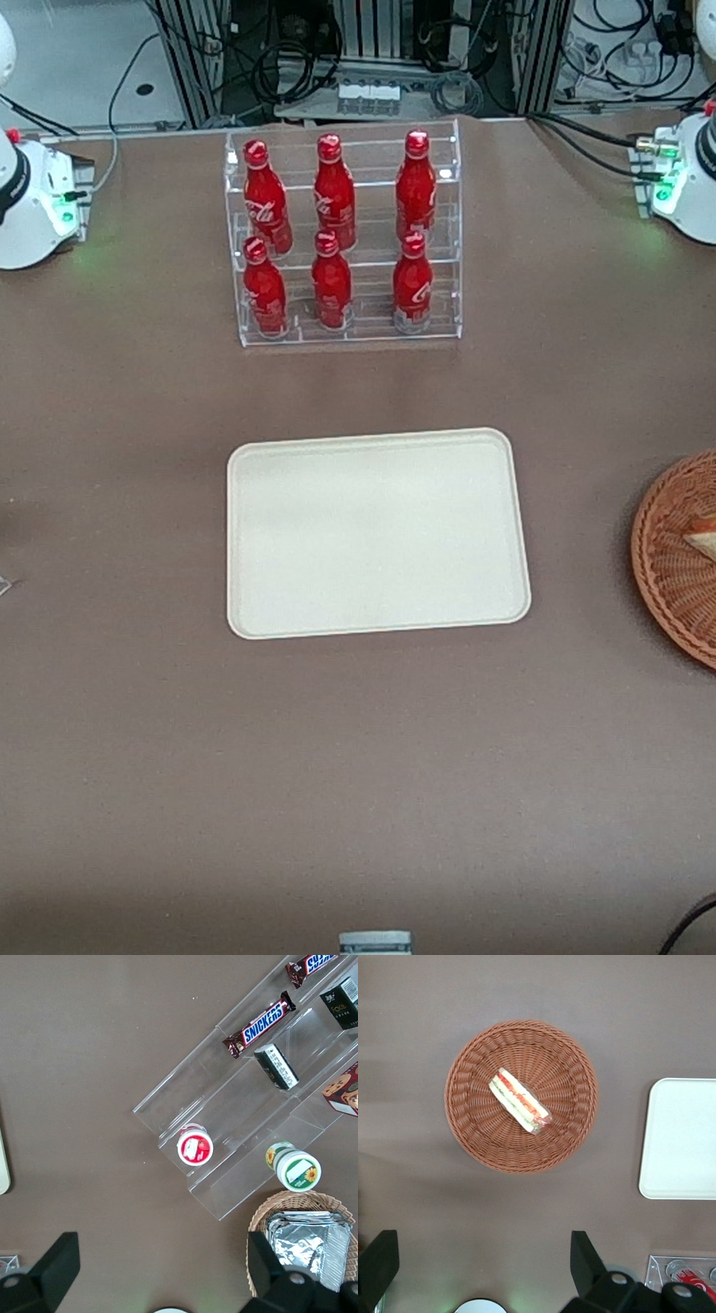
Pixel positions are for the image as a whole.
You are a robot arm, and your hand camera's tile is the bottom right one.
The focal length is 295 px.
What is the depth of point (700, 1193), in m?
0.66
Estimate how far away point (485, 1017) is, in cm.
58.3
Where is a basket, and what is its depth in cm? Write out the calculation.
Location: (485, 1138)
Opposite edges: (444, 1096), (597, 1096)
Span in pixels = 597 − 444 = 153 px
True span ≈ 29.1 cm
Distance from the camera = focal length × true span / span in pixels = 295 × 29.1 / 153 = 56.1 cm
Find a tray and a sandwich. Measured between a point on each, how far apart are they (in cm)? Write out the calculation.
Tray: at (696, 1138), depth ≈ 63.2 cm
Sandwich: at (521, 1101), depth ≈ 52.3 cm
Difference across the image ≈ 38.9 cm
Depth difference = 63.2 − 52.3 = 10.9 cm
Straight-line distance = √(difference across the image² + depth difference²) = √(38.9² + 10.9²) = 40.4 cm
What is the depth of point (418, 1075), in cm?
60.9
